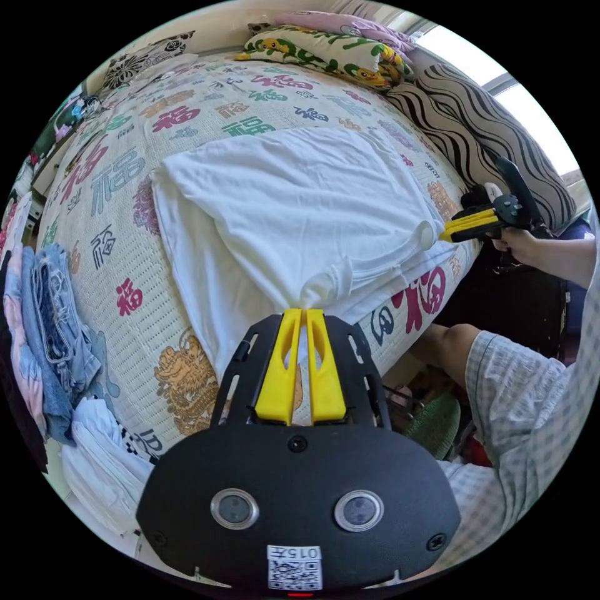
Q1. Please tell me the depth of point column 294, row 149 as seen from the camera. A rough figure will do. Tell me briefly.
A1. I'd say 218 mm.

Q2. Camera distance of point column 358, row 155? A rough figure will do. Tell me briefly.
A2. Somewhere near 275 mm.

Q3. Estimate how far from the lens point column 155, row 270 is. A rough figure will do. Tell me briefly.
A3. Depth: 176 mm.

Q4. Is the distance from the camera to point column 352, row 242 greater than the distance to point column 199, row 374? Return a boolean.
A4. True

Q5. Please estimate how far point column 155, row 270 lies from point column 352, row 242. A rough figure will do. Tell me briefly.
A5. 280 mm

